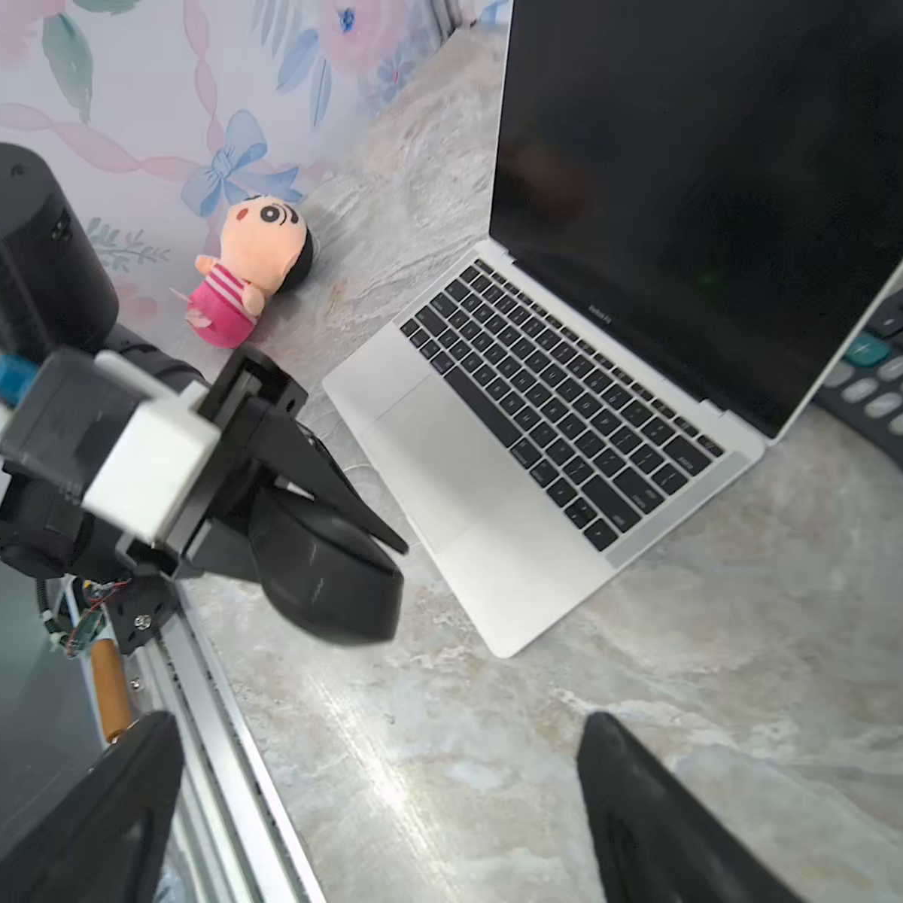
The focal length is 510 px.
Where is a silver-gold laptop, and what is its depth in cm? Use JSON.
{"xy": [734, 148], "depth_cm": 27.2}
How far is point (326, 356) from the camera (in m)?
0.542
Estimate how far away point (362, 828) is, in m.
0.335
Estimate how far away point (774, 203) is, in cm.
26.7
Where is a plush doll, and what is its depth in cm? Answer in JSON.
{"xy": [268, 252], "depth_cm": 56.2}
